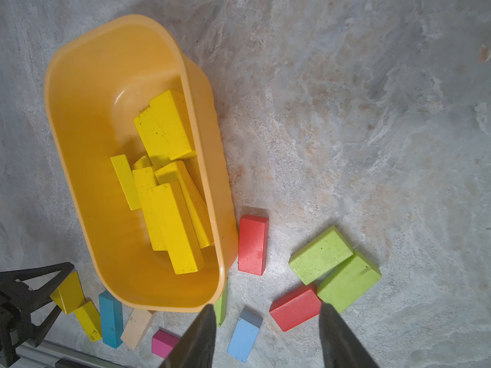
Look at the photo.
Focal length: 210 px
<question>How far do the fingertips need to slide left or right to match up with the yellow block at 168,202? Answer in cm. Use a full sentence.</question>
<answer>Centering the tool tip on the yellow block at 168,202 calls for a sideways translation of 10.2cm left.</answer>
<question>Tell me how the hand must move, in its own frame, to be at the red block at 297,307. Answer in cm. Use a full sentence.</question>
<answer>The hand-frame displacement from the fingertips to the red block at 297,307 is 3.1cm right, 12.1cm down and 8.9cm forward.</answer>
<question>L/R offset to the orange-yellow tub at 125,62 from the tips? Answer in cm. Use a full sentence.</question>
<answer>Measured sideways from the fingers, the position of the orange-yellow tub at 125,62 is 14.7cm left.</answer>
